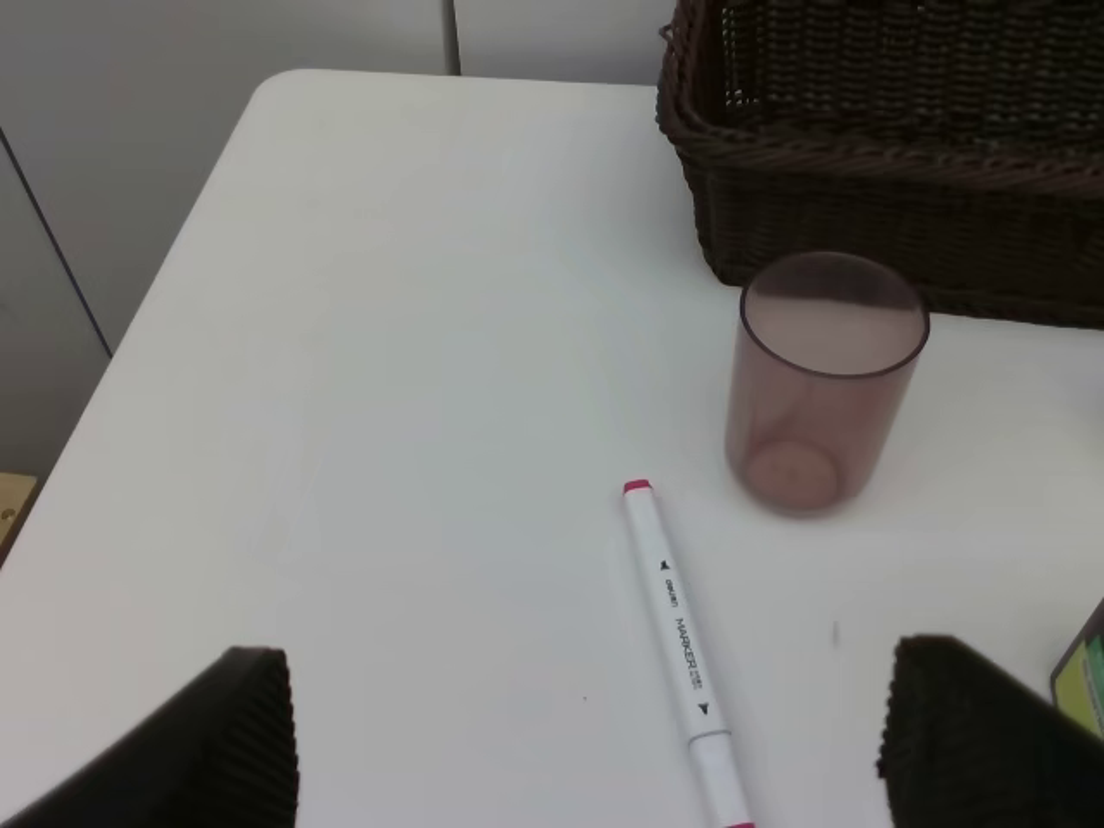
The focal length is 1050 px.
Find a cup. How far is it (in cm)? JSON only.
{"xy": [825, 378], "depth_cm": 33.9}
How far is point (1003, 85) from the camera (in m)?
0.560
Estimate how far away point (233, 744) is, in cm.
9.2
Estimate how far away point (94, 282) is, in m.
0.841
